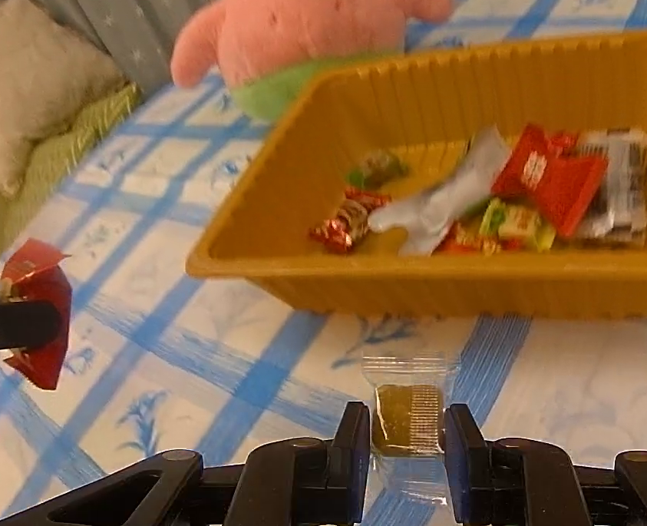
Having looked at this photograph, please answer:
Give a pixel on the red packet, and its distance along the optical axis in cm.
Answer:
(37, 287), 23.1 cm

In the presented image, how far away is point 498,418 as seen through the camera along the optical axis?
25.2cm

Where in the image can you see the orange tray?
[485, 287]

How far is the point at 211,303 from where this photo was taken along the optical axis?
0.40 metres

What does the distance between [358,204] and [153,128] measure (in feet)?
1.33

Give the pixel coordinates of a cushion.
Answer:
(9,87)

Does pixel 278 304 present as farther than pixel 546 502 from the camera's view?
Yes

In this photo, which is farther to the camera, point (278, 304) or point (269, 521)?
point (278, 304)

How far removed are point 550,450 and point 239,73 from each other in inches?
17.35

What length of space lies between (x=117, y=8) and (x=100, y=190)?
776 millimetres

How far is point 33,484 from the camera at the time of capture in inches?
13.65

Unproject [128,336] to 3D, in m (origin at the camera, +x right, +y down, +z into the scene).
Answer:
(-0.147, 0.054, 0.413)

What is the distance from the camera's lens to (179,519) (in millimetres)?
78

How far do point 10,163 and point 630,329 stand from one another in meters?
1.26

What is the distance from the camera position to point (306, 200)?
15.29 inches

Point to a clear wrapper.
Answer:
[406, 415]

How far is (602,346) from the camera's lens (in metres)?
0.25

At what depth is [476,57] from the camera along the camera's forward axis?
14.44 inches

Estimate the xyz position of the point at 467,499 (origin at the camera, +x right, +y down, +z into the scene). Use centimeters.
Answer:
(2.3, 4.0, 8.9)

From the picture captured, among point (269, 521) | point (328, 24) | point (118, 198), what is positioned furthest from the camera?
point (118, 198)

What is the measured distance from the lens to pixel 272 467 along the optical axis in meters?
0.09
